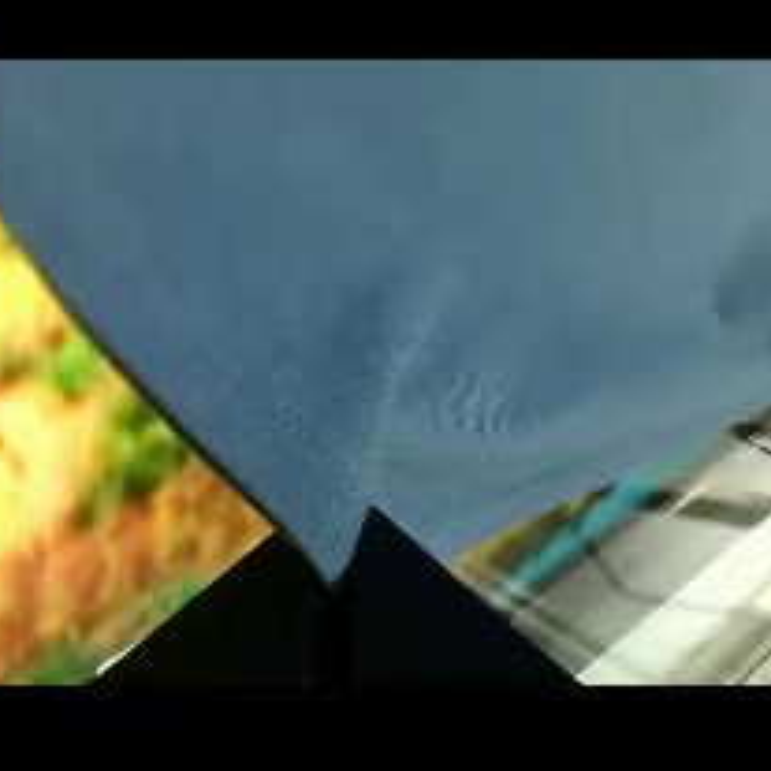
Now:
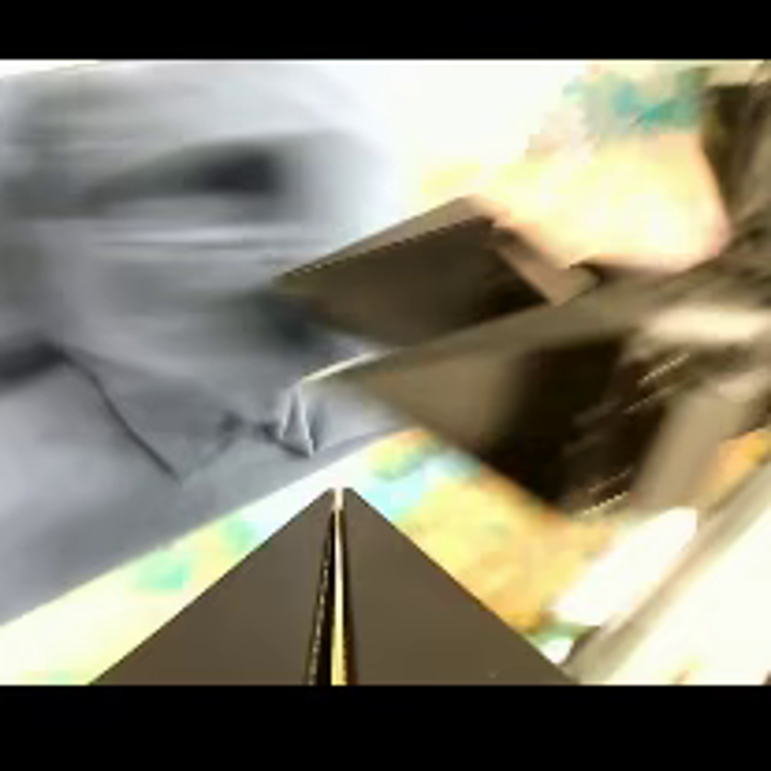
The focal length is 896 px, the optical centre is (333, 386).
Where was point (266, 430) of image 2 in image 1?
out of view
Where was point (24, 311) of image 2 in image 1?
out of view
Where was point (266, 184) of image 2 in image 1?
out of view
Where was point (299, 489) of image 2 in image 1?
out of view
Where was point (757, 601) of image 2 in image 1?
out of view
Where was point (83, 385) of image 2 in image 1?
out of view
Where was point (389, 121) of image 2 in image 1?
out of view
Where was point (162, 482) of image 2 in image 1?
out of view
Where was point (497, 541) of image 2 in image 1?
out of view
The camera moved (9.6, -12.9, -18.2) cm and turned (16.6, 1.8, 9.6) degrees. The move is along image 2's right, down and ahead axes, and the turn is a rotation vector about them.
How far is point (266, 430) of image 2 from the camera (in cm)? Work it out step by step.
In image 1: out of view, so can't triangulate
Depth by eye ~ 48.5 cm
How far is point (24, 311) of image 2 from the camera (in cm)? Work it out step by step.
In image 1: out of view, so can't triangulate
Depth by eye ~ 40.5 cm
